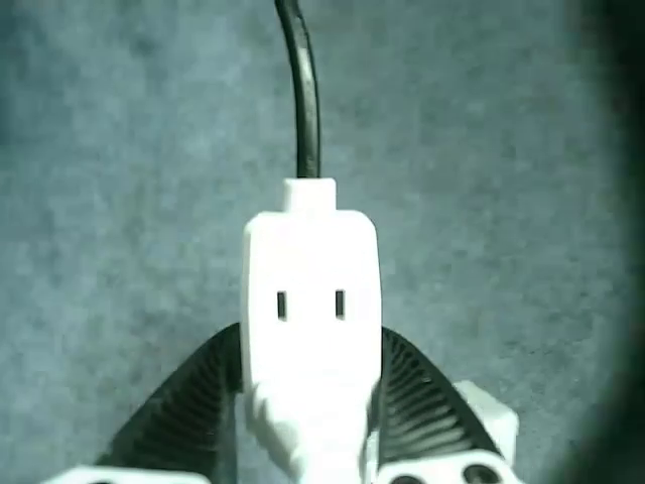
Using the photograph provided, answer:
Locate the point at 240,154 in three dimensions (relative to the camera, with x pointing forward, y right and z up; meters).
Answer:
(0.168, -0.035, 0.032)

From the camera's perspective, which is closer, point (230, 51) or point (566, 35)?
point (230, 51)

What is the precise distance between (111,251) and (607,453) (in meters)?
0.251

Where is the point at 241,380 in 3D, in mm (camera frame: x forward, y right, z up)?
(104, -21, -32)

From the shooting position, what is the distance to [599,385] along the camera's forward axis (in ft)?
0.749

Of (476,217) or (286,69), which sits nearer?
(286,69)

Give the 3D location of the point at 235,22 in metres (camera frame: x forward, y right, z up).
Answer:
(0.163, -0.035, 0.078)

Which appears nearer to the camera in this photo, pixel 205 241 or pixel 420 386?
pixel 420 386

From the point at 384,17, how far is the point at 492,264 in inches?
4.49

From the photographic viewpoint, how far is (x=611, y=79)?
8.51 inches

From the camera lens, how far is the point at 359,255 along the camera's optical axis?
0.347ft

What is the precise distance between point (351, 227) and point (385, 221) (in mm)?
84

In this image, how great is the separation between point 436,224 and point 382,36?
3.11 inches

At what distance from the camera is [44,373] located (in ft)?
0.506

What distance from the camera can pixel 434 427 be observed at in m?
0.087

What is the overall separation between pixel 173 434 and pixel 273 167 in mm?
110

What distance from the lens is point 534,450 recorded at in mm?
218

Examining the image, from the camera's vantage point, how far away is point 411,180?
0.190m

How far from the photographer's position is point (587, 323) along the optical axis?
0.224 meters

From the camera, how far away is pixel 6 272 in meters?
0.149

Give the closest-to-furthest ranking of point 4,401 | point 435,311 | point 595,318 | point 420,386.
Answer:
point 420,386 < point 4,401 < point 435,311 < point 595,318

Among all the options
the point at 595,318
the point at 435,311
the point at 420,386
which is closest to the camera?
the point at 420,386
